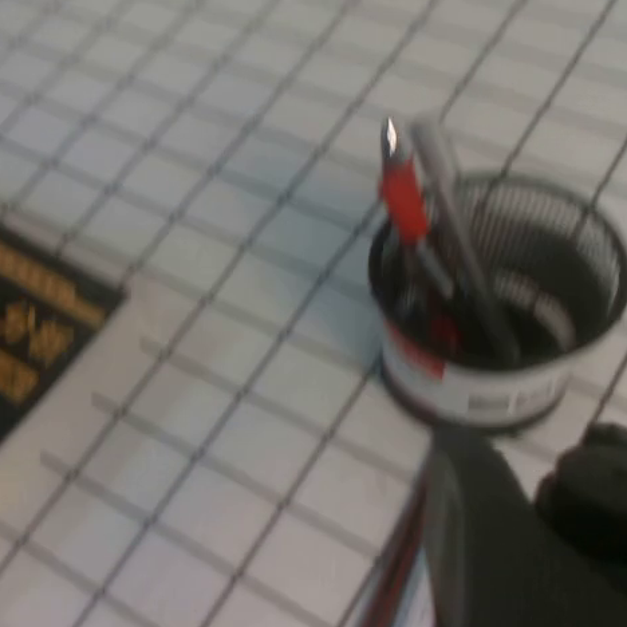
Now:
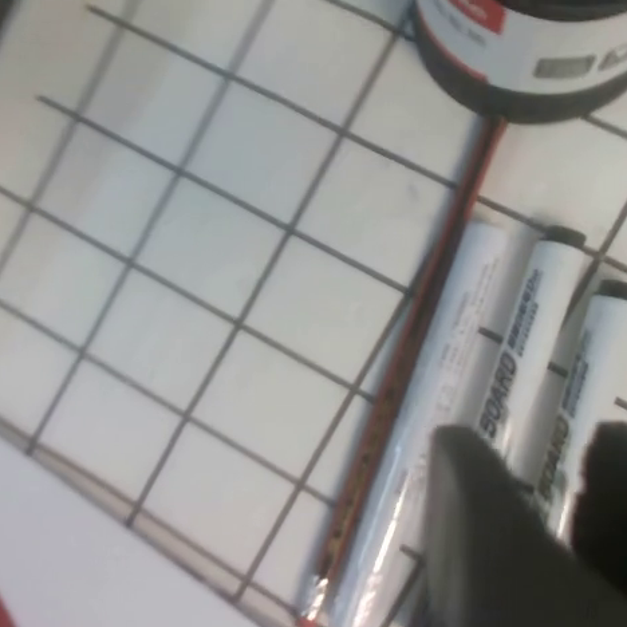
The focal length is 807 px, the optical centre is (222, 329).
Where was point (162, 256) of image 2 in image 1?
[176, 513]
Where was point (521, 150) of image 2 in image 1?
hidden
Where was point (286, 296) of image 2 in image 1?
[280, 554]
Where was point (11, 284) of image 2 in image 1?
[45, 535]
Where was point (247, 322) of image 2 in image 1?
[246, 572]
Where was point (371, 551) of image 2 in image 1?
out of view
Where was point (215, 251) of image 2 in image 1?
[221, 511]
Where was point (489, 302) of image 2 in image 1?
hidden
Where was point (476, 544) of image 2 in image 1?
on the gripper
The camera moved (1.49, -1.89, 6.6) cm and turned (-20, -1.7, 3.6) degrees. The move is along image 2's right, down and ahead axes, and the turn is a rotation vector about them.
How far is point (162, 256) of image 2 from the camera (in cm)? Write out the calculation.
In image 1: (176, 513)
Lens distortion: small
With the camera's turn undone = (176, 513) rotated by (20, 1.7, -3.6) degrees = (203, 230)
Parallax in x = 203 - 162 = 41 px
Pixels from centre = 203 - 222 = -19 px
Depth = (focal length × move right - pixels from centre × move ahead) / parallax = (807 × 1.49 - (-19) × 6.6) / 41 = (1202.43 - (-125.4)) / 41 = 1327.83 / 41 = 32.4 cm
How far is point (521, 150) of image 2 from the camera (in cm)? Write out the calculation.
In image 1: hidden, so can't triangulate
Estimated depth ≈ 29.0 cm
